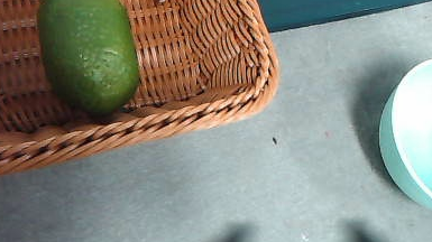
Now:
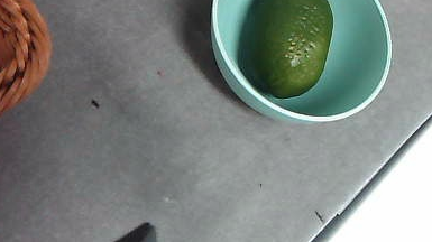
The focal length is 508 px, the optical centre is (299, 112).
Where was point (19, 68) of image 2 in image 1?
[254, 95]
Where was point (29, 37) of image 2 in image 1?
[267, 74]
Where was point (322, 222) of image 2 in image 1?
out of view
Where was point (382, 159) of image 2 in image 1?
out of view
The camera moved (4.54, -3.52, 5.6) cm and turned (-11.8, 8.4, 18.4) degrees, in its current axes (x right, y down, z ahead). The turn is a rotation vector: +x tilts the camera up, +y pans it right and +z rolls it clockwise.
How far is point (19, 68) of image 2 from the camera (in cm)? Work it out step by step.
Match in image 1: (254, 95)
Lens distortion: small
With the camera's turn undone = (254, 95) rotated by (11.8, -8.4, -18.4) degrees = (156, 16)
Shift in x = 156 - 19 = 137 px
Pixels from centre = 156 - 299 = -143 px
Depth = (focal length · move right - pixels from centre · move ahead) / shift = (508 · 4.54 - (-143) · 5.6) / 137 = (2306.32 - (-800.8)) / 137 = 3107.12 / 137 = 22.7 cm
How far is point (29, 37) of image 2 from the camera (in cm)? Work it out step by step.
Match in image 1: (267, 74)
Lens distortion: small
With the camera's turn undone = (267, 74) rotated by (11.8, -8.4, -18.4) degrees = (161, -9)
Shift in x = 161 - 29 = 132 px
Pixels from centre = 161 - 299 = -138 px
Depth = (focal length · move right - pixels from centre · move ahead) / shift = (508 · 4.54 - (-138) · 5.6) / 132 = (2306.32 - (-772.8)) / 132 = 3079.12 / 132 = 23.3 cm
